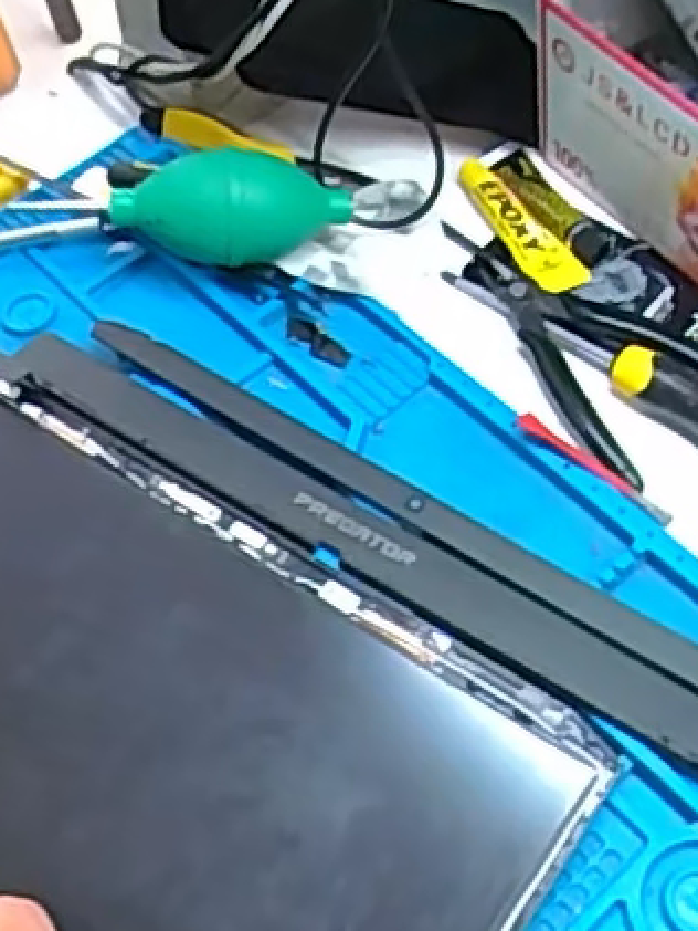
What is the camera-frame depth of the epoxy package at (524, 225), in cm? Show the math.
Edges: (459, 167), (576, 290)
Actual size across the view: about 7.9 cm
Size in the image = sqrt((576 - 459)^2 + (290 - 167)^2) = 170 px
Focal length: about 1230 px
Depth = focal length * actual size / size in the image = 1230 * 7.9 / 170 = 57.2 cm
